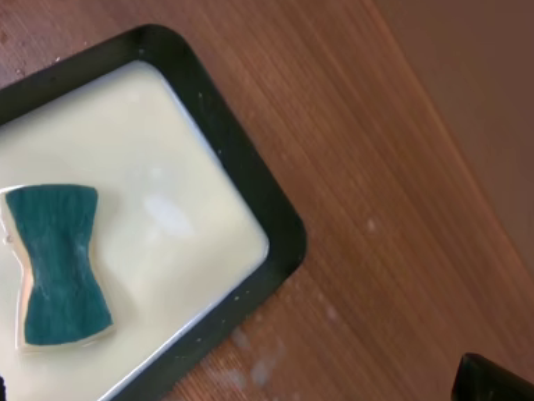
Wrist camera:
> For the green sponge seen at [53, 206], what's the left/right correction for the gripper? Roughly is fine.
Left by 4 in.
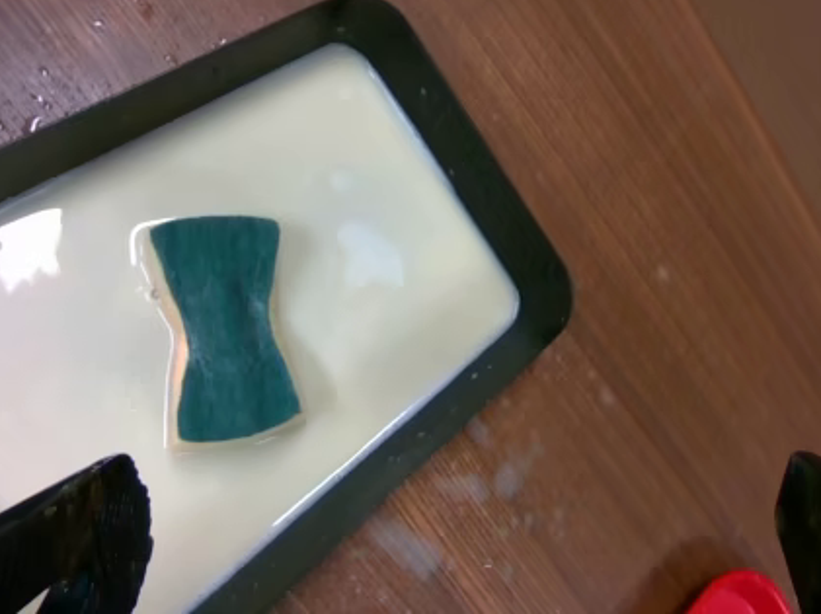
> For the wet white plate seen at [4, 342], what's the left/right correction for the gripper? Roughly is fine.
Left by 7 in.
